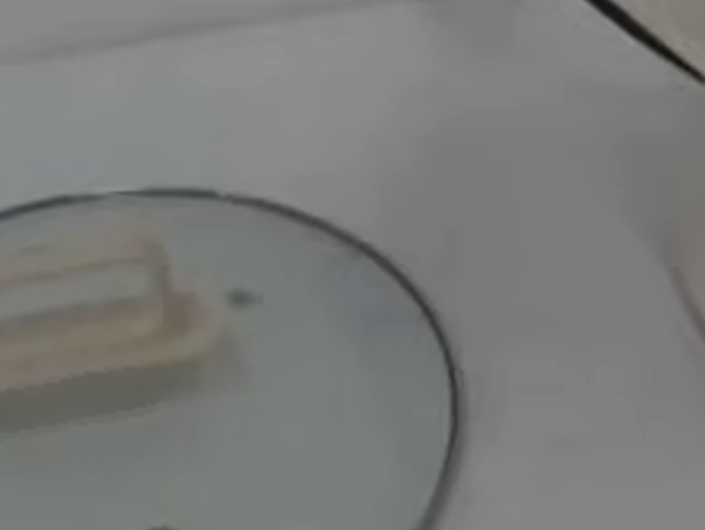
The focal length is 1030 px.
- Camera-to-surface at <70, 409> range? Answer in meters. Answer in a sentence.
- By my estimate, the surface at <70, 409> is 0.36 metres from the camera.
- how far the surface at <455, 290> from the surface at <158, 152>
Answer in meters. Reply in plain English.
- Straight-line distance, the surface at <455, 290> to the surface at <158, 152>: 0.18 metres.
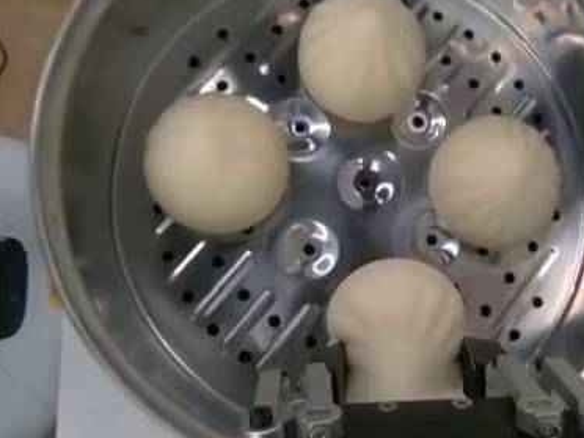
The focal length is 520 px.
- Camera-to-surface at <63, 219> range? Answer in meters. Answer in a sentence.
- By my estimate, the surface at <63, 219> is 0.24 metres from the camera.
- how far the surface at <484, 132> from the surface at <193, 124>
Answer in meters. Reply in plain English.
- Straight-line distance, the surface at <484, 132> to the surface at <193, 124>: 0.15 metres.
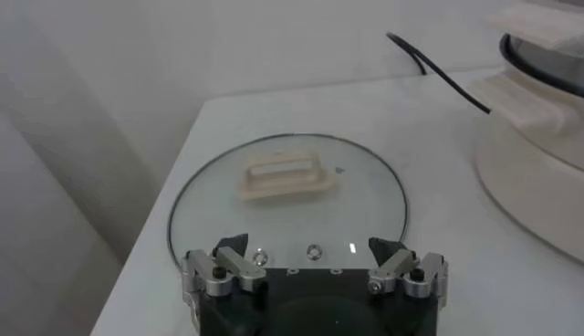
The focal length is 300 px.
- Camera-to-white handle at <285, 176> range? Answer in meters. Answer in a sentence.
- By my estimate, the white handle at <285, 176> is 0.33 metres from the camera.
- how far the white handle at <285, 176> from the surface at <99, 99>
Answer in meters. Reply in plain English.
- Straight-line distance, the white handle at <285, 176> to the surface at <99, 99>: 0.49 metres.
